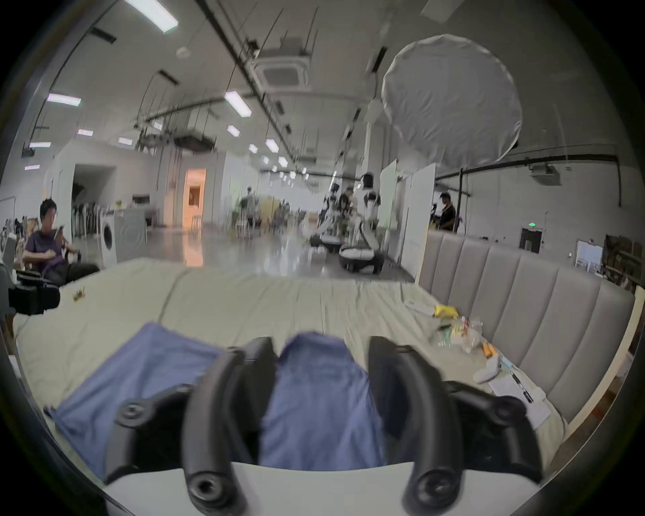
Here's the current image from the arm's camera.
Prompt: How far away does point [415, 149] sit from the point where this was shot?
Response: ~1.016 m

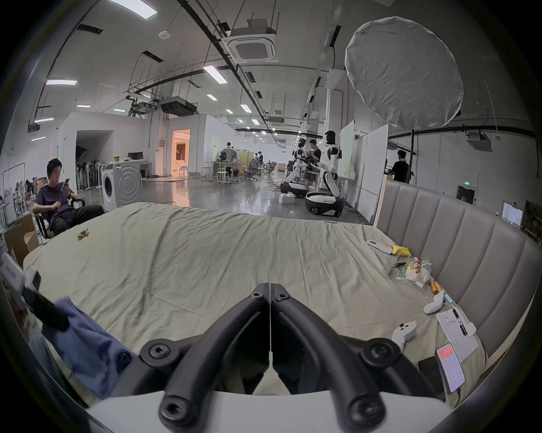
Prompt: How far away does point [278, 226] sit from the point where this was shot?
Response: ~0.881 m

